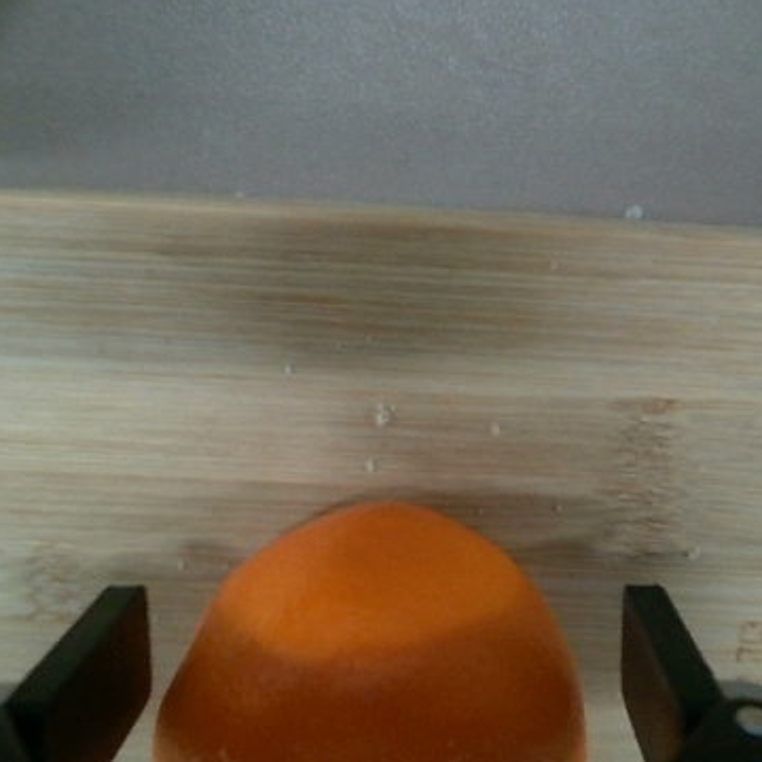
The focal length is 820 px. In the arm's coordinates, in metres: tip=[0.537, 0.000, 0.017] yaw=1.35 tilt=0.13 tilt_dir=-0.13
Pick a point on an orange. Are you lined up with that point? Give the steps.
Orange: pixel (369, 657)
Going straight down, the gripper lands at: (387, 604)
Gap right in the image ≈ -0.001 m
Gap up in the image ≈ 0.014 m, after correcting for the viewing angle (in raw pixels, the point is below the landing spot)
Image right, in the arm's axes = (cos(yaw), sin(yaw)) = (cos(1.35), sin(1.35)) = (0.219, 0.976)
Image up, in the arm's axes = (-sin(yaw), cos(yaw)) = (-0.976, 0.219)
Move = gap right · image right + gap up · image up = -0.001 · (0.219, 0.976) + 0.014 · (-0.976, 0.219) = (-0.014, 0.002) m
Target = tip + move = (0.537, 0.000) + (-0.014, 0.002) = (0.523, 0.002) m
Distance to move = √((-0.014)² + 0.002²) = 0.014 m
Lined up (within 0.02 m)? 0.014 < 0.02, so yes
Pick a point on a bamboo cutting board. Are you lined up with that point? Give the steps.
Bamboo cutting board: pixel (390, 329)
Going straight down, the gripper lands at: (387, 604)
Gap right in the image ≈ 0.001 m
Gap up in the image ≈ 0.054 m
Image right, in the arm's axes = (cos(yaw), sin(yaw)) = (cos(1.35), sin(1.35)) = (0.219, 0.976)
Image up, in the arm's axes = (-sin(yaw), cos(yaw)) = (-0.976, 0.219)
Move = gap right · image right + gap up · image up = 0.001 · (0.219, 0.976) + 0.054 · (-0.976, 0.219) = (-0.052, 0.013) m
Target = tip + move = (0.537, 0.000) + (-0.052, 0.013) = (0.485, 0.013) m
Distance to move = √((-0.052)² + 0.013²) = 0.054 m
Lined up (within 0.02 m)? 0.054 ≥ 0.02, so no
